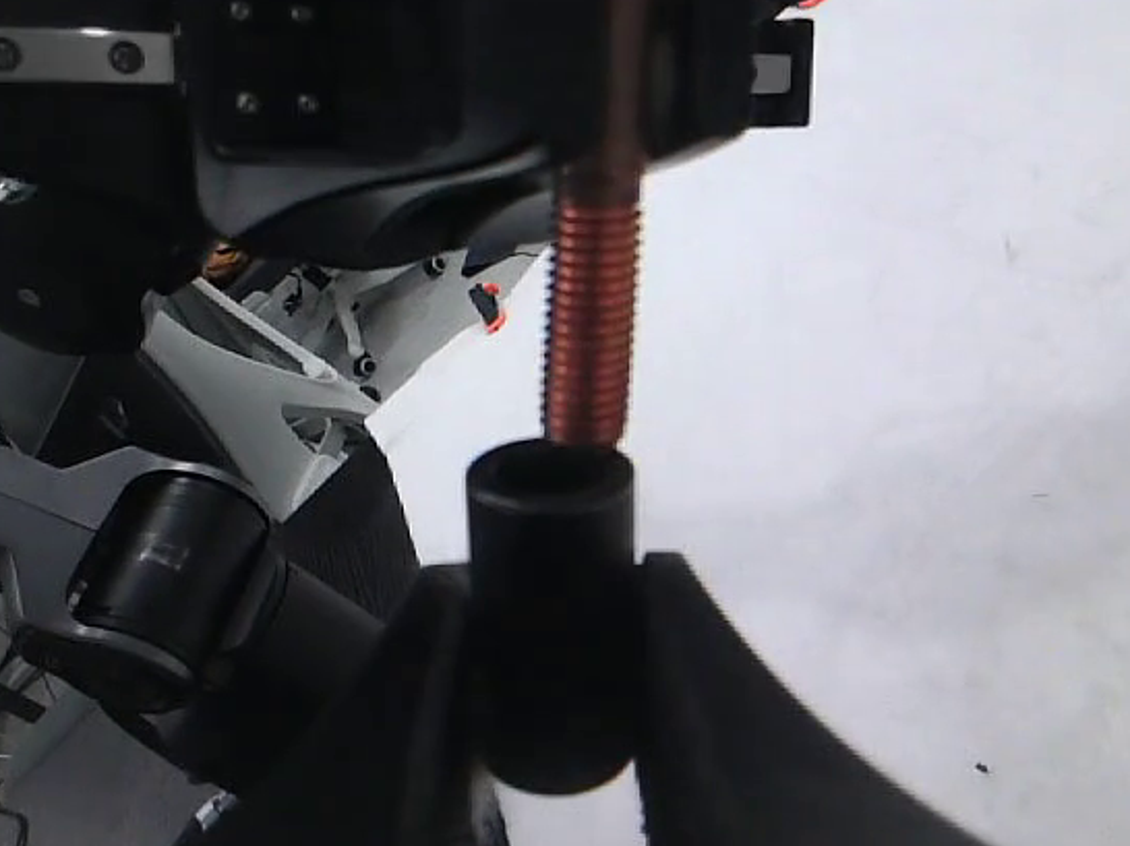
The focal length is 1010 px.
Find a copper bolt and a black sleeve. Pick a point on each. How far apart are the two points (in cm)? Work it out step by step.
Copper bolt: at (590, 338), depth ≈ 10.7 cm
Black sleeve: at (551, 615), depth ≈ 10.1 cm
Offset across the image ≈ 2.8 cm
Depth offset = 10.7 - 10.1 = 0.6 cm
Distance = √(offset across the image² + depth offset²) = √(2.8² + 0.6²) = 2.9 cm
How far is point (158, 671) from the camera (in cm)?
42.5
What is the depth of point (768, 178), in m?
0.608
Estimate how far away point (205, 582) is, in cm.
45.3
